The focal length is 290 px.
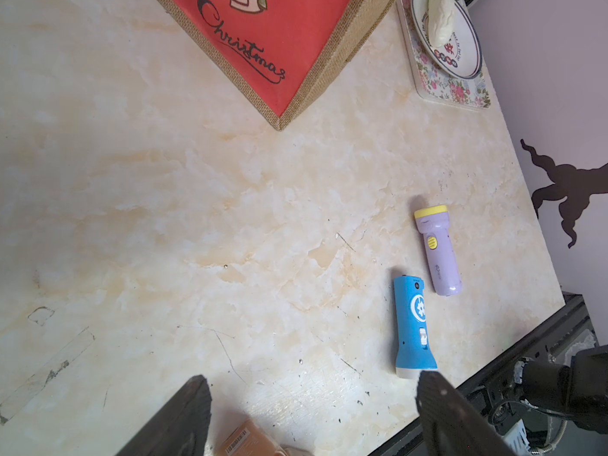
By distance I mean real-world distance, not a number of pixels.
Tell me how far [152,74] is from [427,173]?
407mm

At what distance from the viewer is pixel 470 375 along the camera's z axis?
42.5cm

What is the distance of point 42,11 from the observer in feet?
0.89

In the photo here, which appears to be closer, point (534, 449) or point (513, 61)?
point (534, 449)

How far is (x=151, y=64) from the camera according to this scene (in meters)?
0.31

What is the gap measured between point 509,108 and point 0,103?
91.5 centimetres

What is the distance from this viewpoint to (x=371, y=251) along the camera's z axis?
1.275 feet

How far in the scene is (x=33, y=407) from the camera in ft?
0.70

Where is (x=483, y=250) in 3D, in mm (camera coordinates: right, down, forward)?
(321, 38, 507)

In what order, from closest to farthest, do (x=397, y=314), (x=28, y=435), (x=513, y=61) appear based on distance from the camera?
(x=28, y=435)
(x=397, y=314)
(x=513, y=61)

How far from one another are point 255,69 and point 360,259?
0.25 meters

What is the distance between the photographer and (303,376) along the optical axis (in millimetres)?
310

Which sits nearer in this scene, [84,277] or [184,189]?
[84,277]

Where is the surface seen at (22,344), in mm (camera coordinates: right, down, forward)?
(-208, 81, 219)

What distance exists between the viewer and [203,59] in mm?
336

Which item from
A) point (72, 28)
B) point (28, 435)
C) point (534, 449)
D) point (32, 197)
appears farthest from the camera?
point (534, 449)

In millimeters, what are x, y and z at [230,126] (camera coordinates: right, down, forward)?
(-83, -108, 334)

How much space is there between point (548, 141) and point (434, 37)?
378 millimetres

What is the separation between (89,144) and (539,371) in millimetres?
643

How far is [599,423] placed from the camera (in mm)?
355

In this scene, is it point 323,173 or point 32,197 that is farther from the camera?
point 323,173

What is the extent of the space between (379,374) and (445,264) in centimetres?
16.9

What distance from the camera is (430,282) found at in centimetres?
42.8
